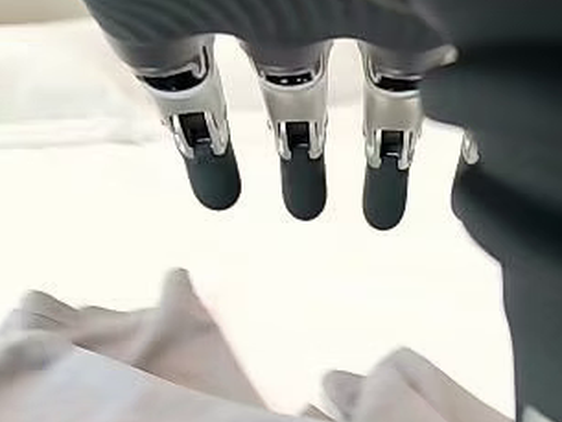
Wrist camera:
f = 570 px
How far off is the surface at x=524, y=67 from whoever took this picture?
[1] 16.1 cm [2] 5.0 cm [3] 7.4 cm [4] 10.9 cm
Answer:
2
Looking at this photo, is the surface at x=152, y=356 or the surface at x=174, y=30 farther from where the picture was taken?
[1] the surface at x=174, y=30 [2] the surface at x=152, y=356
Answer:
2
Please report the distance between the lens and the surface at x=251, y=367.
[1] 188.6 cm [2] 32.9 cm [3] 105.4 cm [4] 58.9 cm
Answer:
2
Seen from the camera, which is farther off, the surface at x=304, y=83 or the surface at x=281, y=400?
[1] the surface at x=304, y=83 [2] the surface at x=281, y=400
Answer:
2
